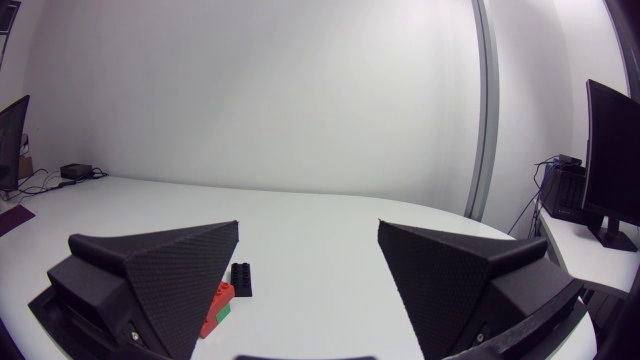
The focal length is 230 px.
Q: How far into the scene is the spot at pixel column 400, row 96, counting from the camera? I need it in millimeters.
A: Estimated at 740 mm.
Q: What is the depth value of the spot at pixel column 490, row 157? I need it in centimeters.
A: 52.8 cm.
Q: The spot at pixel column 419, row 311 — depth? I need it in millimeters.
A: Depth: 65 mm.
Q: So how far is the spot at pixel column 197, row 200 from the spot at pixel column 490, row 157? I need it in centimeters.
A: Just about 91.0 cm.
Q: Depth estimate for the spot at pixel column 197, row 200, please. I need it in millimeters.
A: I'd estimate 645 mm.
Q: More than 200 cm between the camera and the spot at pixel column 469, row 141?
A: No.
